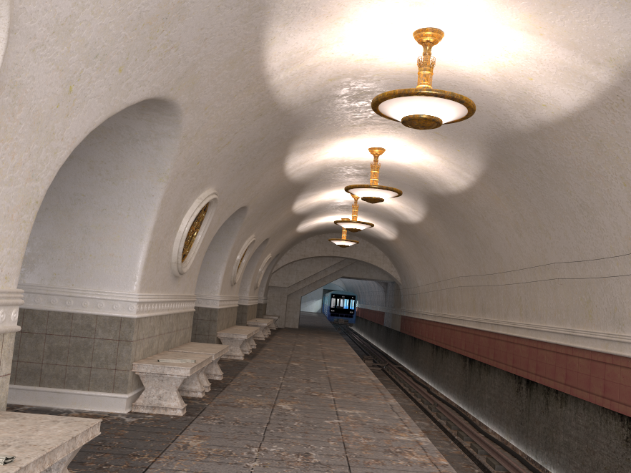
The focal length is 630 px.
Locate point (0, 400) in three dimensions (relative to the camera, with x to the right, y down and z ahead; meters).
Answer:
(-1.88, 0.98, 3.80)

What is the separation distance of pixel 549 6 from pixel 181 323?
6.22m

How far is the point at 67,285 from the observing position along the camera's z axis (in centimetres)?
663

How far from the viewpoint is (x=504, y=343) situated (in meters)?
12.1

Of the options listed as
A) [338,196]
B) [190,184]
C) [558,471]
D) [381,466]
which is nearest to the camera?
[381,466]

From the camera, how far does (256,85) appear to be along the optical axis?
6.43 meters

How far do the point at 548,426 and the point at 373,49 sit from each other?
21.8 ft

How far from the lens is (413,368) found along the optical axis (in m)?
22.4

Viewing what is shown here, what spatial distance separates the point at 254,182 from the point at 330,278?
17.7 meters

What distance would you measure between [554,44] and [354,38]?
6.13ft

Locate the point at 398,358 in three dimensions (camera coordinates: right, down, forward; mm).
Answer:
(3460, 5092, 26417)

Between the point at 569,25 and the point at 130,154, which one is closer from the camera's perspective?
the point at 569,25

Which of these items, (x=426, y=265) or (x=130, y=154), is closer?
(x=130, y=154)

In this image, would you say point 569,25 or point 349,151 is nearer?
point 569,25

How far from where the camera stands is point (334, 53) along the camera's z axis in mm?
6507

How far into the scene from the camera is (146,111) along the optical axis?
18.4ft

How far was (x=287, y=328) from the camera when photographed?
85.8 ft

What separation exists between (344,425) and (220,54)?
158 inches

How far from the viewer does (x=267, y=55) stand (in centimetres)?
587

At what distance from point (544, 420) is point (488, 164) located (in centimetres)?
418

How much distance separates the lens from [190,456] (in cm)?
504

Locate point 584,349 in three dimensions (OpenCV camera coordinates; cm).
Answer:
(368, 154, 856)

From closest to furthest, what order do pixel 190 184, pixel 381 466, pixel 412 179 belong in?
pixel 381 466, pixel 190 184, pixel 412 179
